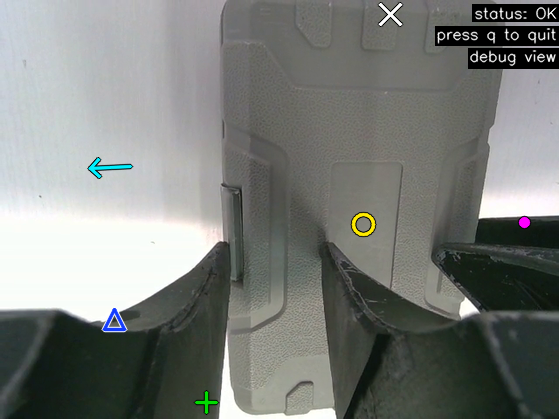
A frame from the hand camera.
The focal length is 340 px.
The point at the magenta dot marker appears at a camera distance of 144 mm.
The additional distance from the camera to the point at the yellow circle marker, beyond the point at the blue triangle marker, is 74 mm.
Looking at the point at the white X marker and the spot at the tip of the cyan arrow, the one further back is the spot at the tip of the cyan arrow.
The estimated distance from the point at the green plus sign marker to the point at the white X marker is 147 mm.
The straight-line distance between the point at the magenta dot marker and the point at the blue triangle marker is 158 mm.
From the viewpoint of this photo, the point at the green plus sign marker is 98 mm away.
